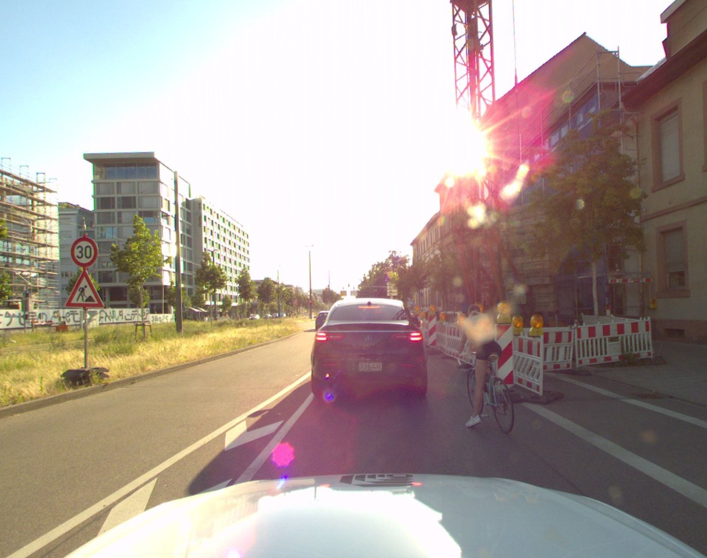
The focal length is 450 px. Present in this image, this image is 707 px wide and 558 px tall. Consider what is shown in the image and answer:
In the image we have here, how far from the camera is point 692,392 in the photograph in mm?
7225

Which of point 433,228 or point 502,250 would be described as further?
point 433,228

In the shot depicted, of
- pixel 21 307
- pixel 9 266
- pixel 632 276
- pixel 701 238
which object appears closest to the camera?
pixel 701 238

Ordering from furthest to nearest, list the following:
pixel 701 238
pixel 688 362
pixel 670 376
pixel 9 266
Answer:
pixel 9 266 → pixel 701 238 → pixel 688 362 → pixel 670 376

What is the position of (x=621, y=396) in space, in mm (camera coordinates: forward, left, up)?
(7260, -4555, -1971)

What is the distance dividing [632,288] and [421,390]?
490 inches

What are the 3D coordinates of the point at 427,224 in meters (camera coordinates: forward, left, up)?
(56.85, -9.58, 6.77)

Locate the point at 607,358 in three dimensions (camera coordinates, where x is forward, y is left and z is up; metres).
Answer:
(10.17, -6.00, -1.85)

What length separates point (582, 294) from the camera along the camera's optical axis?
1636 centimetres

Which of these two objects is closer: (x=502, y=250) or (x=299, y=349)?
(x=502, y=250)

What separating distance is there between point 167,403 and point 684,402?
8.35 meters

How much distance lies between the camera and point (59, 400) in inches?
300

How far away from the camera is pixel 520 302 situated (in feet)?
49.4

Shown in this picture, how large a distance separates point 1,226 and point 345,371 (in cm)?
1065

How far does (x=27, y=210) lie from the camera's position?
65.0 metres

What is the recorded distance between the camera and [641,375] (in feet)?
29.5

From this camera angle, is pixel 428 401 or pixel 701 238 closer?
pixel 428 401

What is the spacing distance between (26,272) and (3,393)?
66200mm

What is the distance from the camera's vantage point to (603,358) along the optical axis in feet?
33.3

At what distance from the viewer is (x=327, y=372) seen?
707 cm

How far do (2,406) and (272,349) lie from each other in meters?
10.8

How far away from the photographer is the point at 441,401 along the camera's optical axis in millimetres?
7116

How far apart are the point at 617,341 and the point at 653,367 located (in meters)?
0.92
